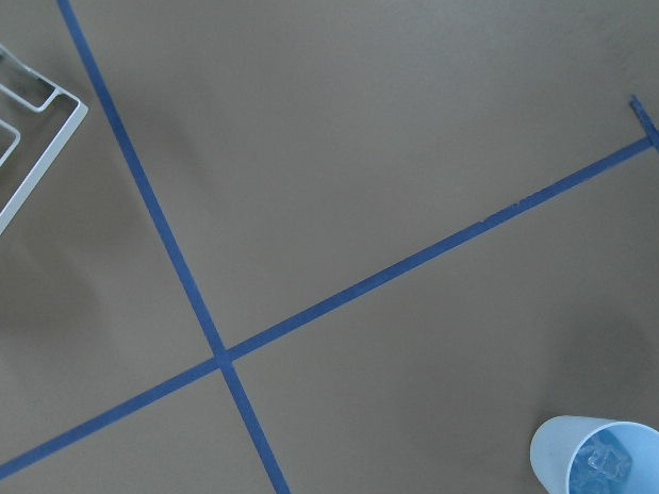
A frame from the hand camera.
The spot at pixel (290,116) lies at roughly 42 centimeters from the camera.
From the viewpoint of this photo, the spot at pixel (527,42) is 43 centimeters away.
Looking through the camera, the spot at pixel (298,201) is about 41 centimeters away.
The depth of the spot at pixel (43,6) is 43 centimeters.
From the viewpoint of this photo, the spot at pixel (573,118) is 42 centimeters away.
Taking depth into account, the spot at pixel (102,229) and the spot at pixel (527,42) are 39 centimeters apart.
